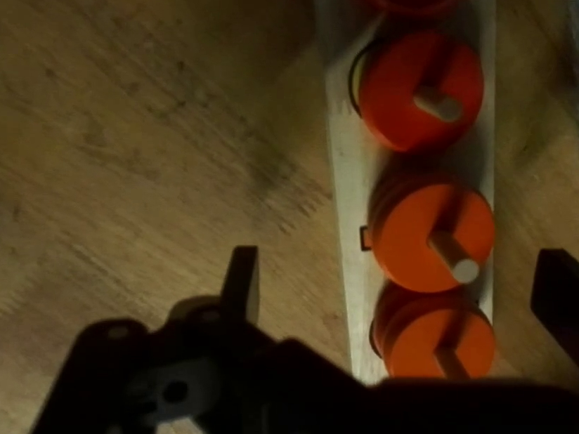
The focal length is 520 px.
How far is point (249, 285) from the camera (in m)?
0.132
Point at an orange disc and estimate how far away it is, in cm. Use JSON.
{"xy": [428, 63], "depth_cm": 14.3}
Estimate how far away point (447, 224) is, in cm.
15.3
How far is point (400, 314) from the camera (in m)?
0.163
